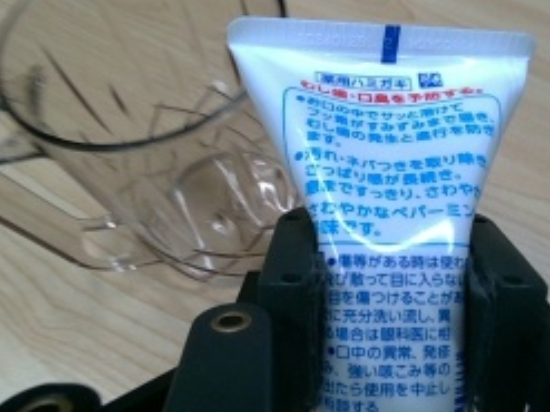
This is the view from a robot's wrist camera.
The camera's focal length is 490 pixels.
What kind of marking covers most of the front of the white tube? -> Lines of blue Japanese text
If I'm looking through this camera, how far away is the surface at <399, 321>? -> about 3.2 inches
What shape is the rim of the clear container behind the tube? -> The rim of the clear container is round.
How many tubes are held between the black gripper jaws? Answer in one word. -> One
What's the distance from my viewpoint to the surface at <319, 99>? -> about 3.5 inches
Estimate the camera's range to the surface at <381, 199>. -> about 3.3 inches
